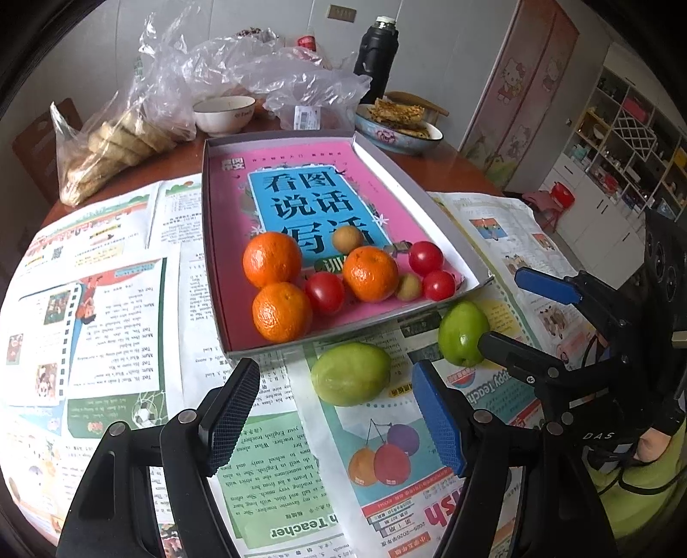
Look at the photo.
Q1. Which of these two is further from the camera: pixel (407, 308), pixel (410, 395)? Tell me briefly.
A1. The farther one is pixel (407, 308).

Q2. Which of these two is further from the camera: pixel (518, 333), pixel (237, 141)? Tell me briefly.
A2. The farther one is pixel (237, 141).

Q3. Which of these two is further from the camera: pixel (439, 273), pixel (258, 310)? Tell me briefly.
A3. The farther one is pixel (439, 273).

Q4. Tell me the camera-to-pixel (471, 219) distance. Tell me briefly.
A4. 34.3 cm from the camera.

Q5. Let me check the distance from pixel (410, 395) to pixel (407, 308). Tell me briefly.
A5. 7.0 cm or so.

